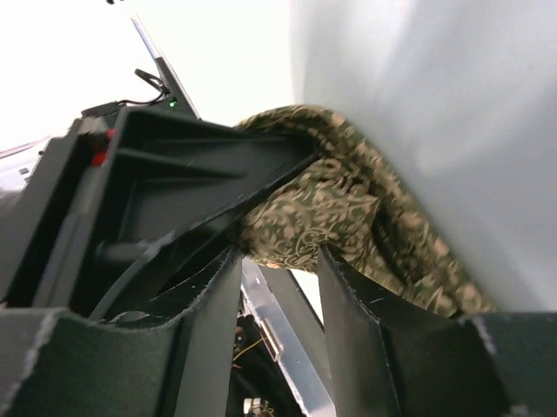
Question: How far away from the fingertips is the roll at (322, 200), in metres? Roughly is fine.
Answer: About 0.03 metres straight-line.

